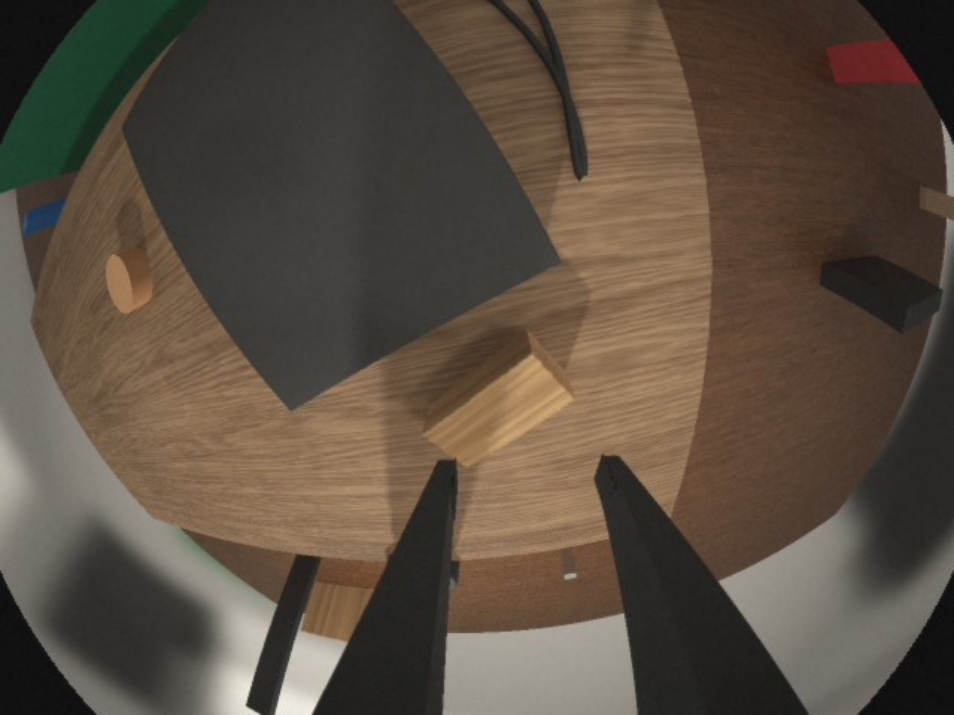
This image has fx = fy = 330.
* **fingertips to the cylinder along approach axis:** 75 mm
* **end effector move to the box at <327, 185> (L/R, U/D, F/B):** left 78 mm / up 92 mm / forward 52 mm
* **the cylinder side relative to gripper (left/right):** left
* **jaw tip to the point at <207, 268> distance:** 179 mm
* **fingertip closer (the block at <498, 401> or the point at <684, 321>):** the block at <498, 401>
